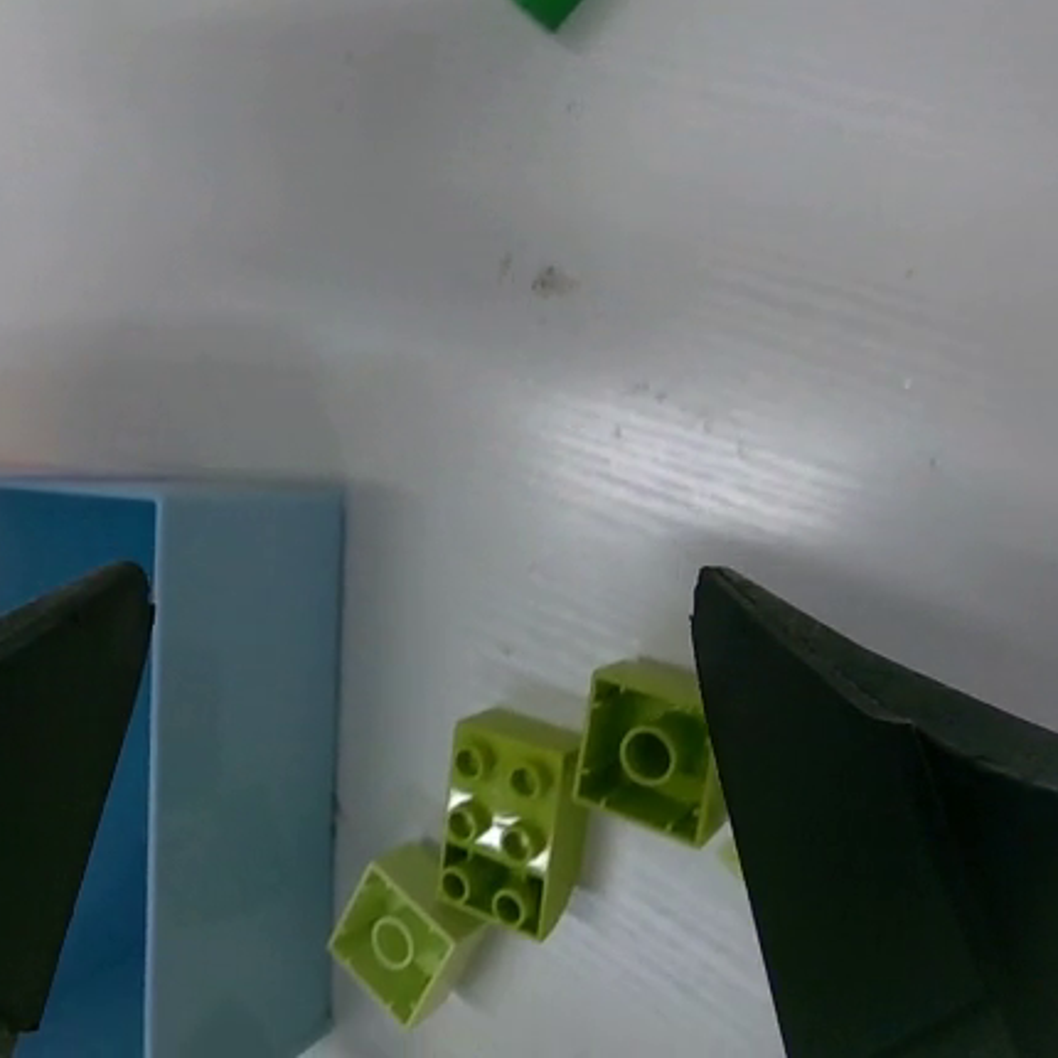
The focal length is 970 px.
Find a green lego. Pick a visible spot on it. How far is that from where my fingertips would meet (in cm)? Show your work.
Where the fingertips would meet: at (416, 584), depth ≈ 14.9 cm
Green lego: at (397, 941), depth ≈ 25.8 cm
Forward = object depth - fingertip depth = 25.8 - 14.9 = 10.9 cm
Right of the fingertips ≈ -1.0 cm
Down from the fingertips ≈ 11.0 cm
Distance = √(forward² + right² + down²) = √(10.9² + (-1.0)² + 11.0²) = 15.5 cm
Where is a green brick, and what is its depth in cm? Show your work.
Pixel: (513, 818)
Opposite edges: (505, 925), (526, 717)
Size in the image = √((526 - 505)² + (925 - 717)²) = 209 px
Physical size ≈ 5.1 cm
Depth = focal length · physical size / size in the image = 970 · 5.1 / 209 = 23.7 cm
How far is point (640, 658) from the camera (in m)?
0.242
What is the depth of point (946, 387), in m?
0.206
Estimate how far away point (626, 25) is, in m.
0.247
